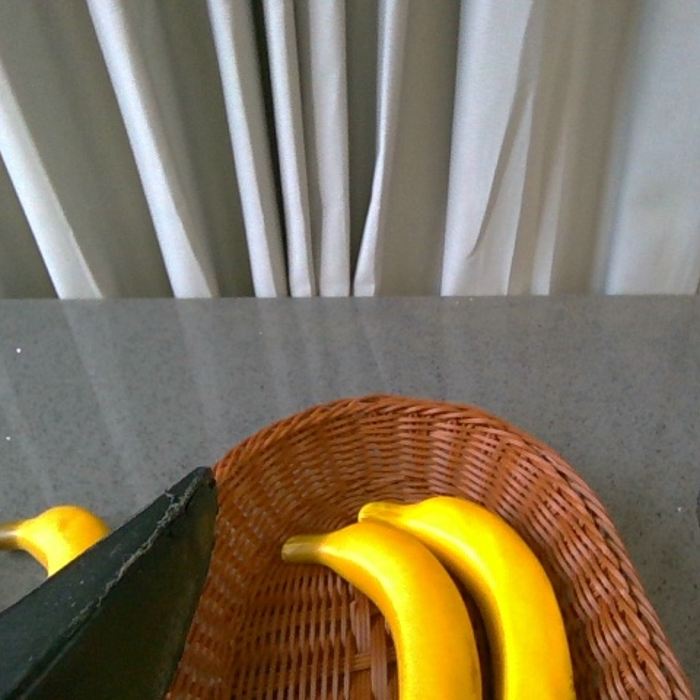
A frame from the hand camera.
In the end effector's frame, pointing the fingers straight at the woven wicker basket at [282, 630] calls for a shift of 8 cm to the left and 22 cm down.
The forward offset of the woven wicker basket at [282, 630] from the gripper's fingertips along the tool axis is 12 cm.
